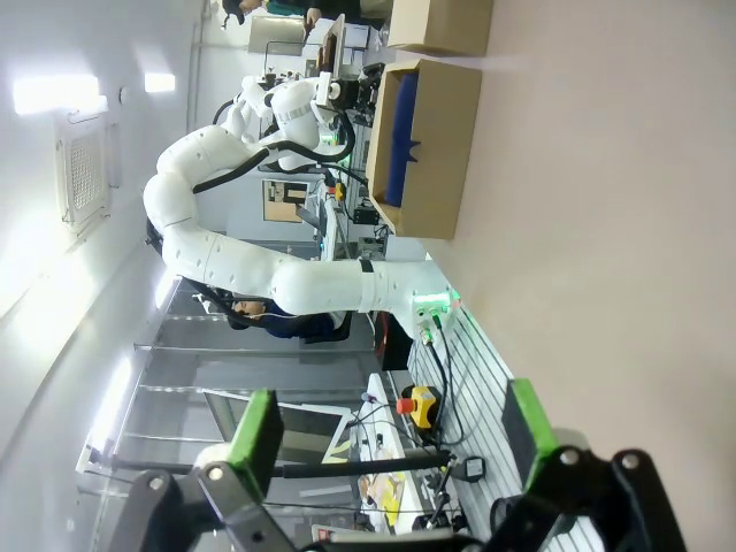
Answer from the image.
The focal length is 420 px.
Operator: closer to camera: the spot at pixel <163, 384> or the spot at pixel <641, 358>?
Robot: The closer one is the spot at pixel <641, 358>.
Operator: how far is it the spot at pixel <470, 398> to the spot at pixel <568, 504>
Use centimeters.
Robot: Straight line: 73.8 centimeters.
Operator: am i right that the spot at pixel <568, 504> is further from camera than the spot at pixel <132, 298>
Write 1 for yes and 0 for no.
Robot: 0
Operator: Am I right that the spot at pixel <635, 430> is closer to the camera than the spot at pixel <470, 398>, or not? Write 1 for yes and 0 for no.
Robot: 1
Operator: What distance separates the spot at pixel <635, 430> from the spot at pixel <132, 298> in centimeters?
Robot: Roughly 396.2 centimeters.
